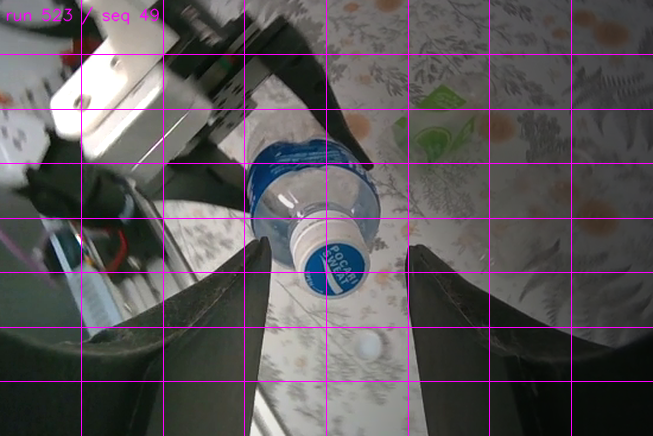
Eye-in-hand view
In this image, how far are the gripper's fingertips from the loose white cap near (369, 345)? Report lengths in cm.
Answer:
roughly 34 centimetres
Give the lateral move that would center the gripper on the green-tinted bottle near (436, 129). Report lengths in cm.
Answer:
right 10 centimetres
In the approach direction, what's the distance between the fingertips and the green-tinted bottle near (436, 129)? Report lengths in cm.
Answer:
roughly 29 centimetres
